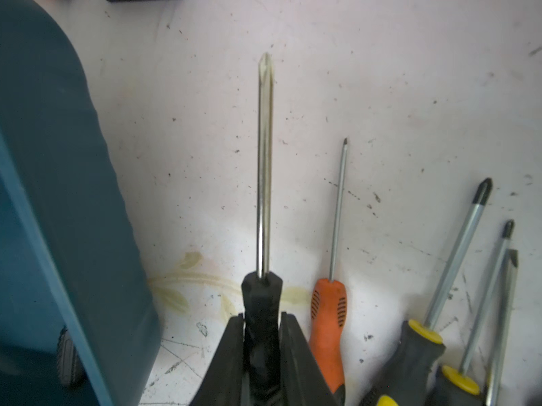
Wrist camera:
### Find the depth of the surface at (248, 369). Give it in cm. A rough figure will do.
about 7 centimeters

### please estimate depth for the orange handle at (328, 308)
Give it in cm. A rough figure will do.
about 12 centimeters

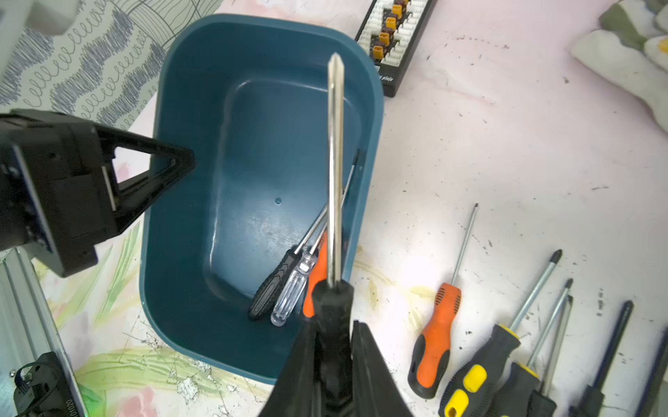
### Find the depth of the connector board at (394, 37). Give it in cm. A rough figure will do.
about 27 centimeters

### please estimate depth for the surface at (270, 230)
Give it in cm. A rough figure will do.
about 24 centimeters

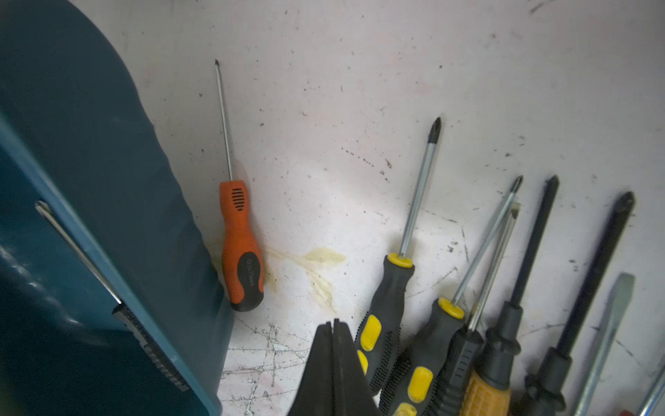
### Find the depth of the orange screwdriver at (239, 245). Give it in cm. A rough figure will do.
about 16 centimeters

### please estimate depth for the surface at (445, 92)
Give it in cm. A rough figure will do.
about 12 centimeters

